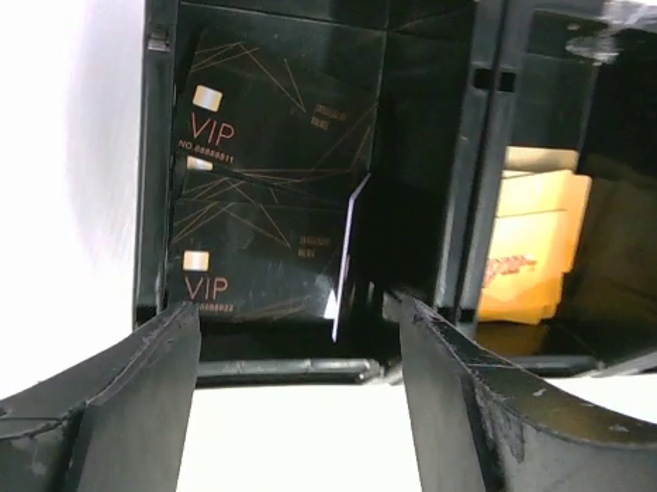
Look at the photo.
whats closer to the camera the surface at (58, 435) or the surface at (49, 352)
surface at (58, 435)
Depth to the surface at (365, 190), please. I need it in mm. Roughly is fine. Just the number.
265
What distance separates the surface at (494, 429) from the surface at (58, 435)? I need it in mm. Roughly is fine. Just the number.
57
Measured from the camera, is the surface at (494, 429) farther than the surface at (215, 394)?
No.
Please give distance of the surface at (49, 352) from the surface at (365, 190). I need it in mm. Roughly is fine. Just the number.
168
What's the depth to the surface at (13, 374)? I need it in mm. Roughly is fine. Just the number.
248
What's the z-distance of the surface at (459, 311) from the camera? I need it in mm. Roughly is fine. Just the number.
217
